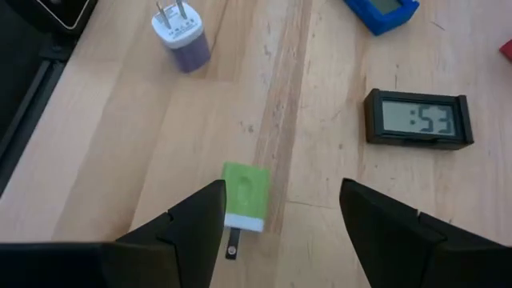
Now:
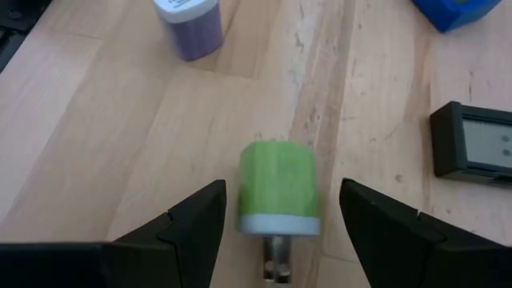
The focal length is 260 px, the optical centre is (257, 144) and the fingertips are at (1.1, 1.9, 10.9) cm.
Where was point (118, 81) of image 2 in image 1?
[135, 92]
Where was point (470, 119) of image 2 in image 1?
[389, 100]
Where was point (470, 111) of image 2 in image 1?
[387, 94]
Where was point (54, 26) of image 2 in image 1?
[85, 53]
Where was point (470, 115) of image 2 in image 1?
[387, 97]
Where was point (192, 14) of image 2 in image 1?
[186, 41]
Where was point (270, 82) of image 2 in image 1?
[246, 84]
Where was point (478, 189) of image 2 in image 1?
[396, 149]
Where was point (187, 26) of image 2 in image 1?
[183, 49]
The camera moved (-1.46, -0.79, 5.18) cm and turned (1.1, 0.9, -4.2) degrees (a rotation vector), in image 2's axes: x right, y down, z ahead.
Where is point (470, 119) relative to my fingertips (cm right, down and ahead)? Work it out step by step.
In image 1: (389, 100)
Lens distortion: small
Corrected for the turn = (389, 100) rotated by (-1.1, -0.9, 4.2) degrees = (386, 115)
Shift in x = 386 − 470 = -84 px
Pixels from centre = 386 − 257 = 129 px
Depth = (focal length × move right − pixels from centre × move ahead) ÷ shift = (260 × (-1.46) − 129 × 5.18) ÷ (-84) = (-379.6 − 668.22) ÷ (-84) = -1047.82 ÷ (-84) = 12.5 cm
Right of the camera ≈ 10.4 cm
Down from the camera ≈ -1.2 cm
From the fingertips = (right, down, depth) − fingertips = (10.4, -1.2, 12.5) − (1.1, 1.9, 10.9) = (9.3, -3.1, 1.6) cm
Would the fingertips close on that exact spot? no
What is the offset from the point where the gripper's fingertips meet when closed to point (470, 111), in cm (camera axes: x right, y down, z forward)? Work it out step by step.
In image 1: (387, 94)
Lens distortion: small
Corrected for the turn = (387, 94) rotated by (-1.1, -0.9, 4.2) degrees = (385, 109)
Shift in x = 385 − 470 = -85 px
Pixels from centre = 385 − 257 = 128 px
Depth = (focal length × move right − pixels from centre × move ahead) ÷ shift = (260 × (-1.46) − 128 × 5.18) ÷ (-85) = (-379.6 − 663.04) ÷ (-85) = -1042.64 ÷ (-85) = 12.3 cm
Right of the camera ≈ 10.3 cm
Down from the camera ≈ -1.6 cm
From the fingertips = (right, down, depth) − fingertips = (10.3, -1.6, 12.3) − (1.1, 1.9, 10.9) = (9.2, -3.5, 1.4) cm
Would the fingertips close on that exact spot? no
